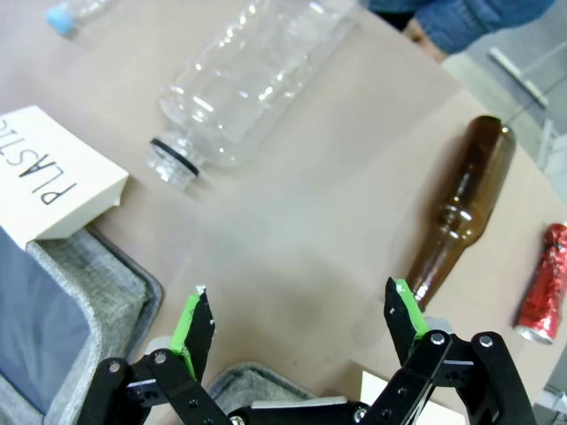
Q: From the camera, how far is the spot at pixel (355, 89)? (Unit: cm) A rough figure will do.
A: 24 centimetres
Q: What's the spatial distance between the spot at pixel (233, 355) and the spot at pixel (17, 362)? (Unit: cm) A rough figure will do.
A: 20 centimetres
Q: Hey, which is nearer the camera, the spot at pixel (17, 362) or the spot at pixel (525, 269)?
A: the spot at pixel (17, 362)
Q: Estimate the camera's range to the spot at pixel (307, 12). (Unit: cm) A rough figure will do.
A: 22 centimetres
